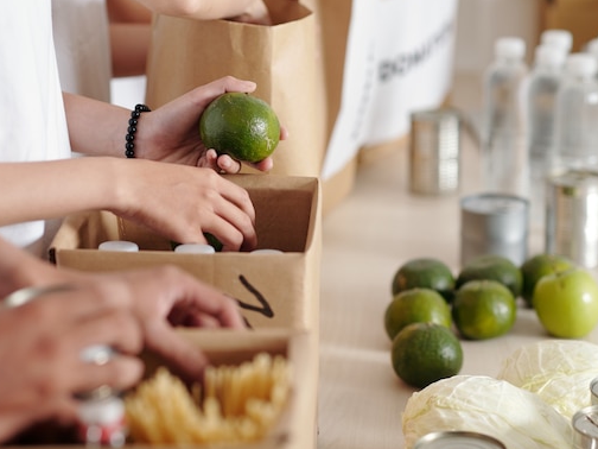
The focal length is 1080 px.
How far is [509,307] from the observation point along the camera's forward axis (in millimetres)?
1371

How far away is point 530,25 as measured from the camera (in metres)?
2.94

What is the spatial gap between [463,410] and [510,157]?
1.16 metres

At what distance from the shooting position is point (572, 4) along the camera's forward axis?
8.51ft

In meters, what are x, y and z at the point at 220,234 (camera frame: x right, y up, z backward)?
(-0.07, -0.01, -0.98)

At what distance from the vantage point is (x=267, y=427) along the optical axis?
2.16ft

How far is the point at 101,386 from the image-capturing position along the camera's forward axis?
64 cm

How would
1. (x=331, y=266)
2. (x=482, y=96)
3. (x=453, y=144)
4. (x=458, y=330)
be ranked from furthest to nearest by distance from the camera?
(x=482, y=96), (x=453, y=144), (x=331, y=266), (x=458, y=330)

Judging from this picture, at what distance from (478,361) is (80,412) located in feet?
2.51

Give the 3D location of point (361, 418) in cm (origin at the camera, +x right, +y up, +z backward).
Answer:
(7, -21, -119)

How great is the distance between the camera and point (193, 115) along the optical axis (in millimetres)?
1141

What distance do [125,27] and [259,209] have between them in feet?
2.11

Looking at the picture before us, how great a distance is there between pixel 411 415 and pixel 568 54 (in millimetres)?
1702

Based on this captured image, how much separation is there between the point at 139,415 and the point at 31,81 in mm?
484

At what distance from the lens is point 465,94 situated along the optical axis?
9.32 feet

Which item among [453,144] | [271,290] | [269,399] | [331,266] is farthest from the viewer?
[453,144]

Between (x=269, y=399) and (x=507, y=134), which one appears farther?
(x=507, y=134)

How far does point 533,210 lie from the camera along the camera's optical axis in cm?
192

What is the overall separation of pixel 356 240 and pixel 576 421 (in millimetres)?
938

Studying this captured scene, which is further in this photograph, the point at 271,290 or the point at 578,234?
the point at 578,234

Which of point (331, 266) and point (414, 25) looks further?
point (414, 25)

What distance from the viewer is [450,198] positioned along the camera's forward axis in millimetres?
2048

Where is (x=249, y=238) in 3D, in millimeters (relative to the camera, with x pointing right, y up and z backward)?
(-46, -13, -1018)
